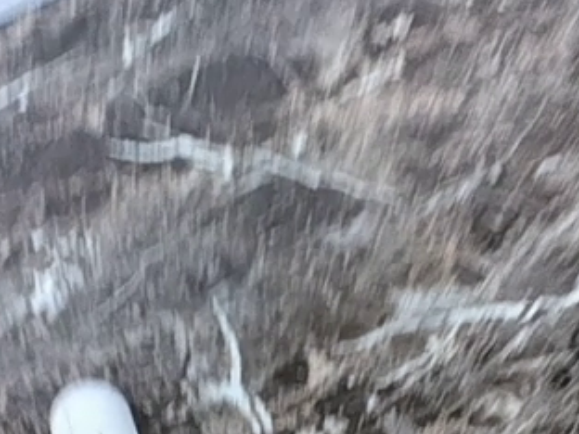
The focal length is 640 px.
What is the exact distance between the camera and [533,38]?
370 millimetres

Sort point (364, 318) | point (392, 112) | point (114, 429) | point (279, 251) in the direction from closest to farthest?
point (114, 429), point (364, 318), point (279, 251), point (392, 112)

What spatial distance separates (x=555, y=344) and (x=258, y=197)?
0.168 meters

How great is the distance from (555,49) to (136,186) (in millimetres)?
266

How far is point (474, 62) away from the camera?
1.196ft

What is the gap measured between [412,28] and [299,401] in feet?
0.780

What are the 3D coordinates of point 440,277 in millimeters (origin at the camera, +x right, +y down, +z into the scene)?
(73, 29, 302)

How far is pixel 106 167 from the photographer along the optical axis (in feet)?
1.184

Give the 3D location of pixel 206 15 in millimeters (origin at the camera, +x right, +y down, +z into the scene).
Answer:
(-56, -135, 412)

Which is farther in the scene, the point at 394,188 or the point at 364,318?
the point at 394,188

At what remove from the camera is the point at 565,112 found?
340 mm

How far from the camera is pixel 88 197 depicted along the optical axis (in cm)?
35.2

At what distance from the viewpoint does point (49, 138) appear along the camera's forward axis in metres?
0.379

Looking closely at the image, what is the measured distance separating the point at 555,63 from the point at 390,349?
20.6cm

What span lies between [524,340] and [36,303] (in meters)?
0.251

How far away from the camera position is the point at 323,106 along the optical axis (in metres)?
0.361

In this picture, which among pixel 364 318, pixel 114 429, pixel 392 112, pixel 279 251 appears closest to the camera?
pixel 114 429

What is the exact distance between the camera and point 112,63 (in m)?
0.403

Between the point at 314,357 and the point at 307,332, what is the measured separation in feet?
0.041

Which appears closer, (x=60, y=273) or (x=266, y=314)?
(x=266, y=314)

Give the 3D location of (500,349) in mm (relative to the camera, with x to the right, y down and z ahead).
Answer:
(97, 61, 280)

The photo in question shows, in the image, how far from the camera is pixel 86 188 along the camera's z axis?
35.6 cm

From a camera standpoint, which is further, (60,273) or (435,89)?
(435,89)
